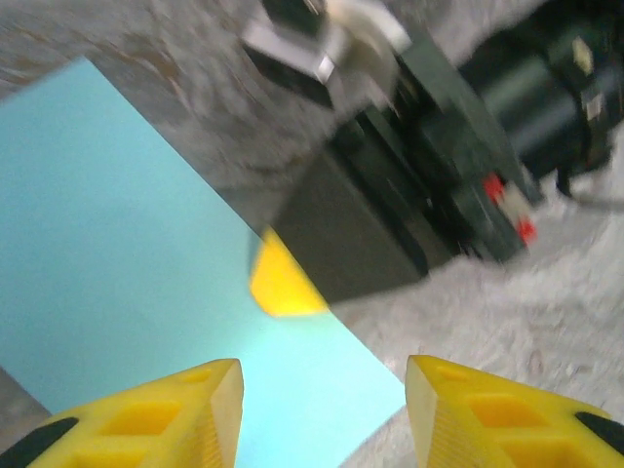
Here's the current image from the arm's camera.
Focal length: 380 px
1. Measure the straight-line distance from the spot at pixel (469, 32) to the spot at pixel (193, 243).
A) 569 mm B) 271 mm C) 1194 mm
B
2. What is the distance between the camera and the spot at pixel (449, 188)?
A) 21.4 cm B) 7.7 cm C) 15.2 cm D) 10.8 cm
D
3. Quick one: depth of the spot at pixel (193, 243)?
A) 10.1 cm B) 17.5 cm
B
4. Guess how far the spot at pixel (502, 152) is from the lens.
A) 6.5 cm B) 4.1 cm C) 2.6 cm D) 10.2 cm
D
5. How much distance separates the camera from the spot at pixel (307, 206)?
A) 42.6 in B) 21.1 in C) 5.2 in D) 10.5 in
C
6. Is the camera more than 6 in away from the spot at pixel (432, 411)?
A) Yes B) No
B
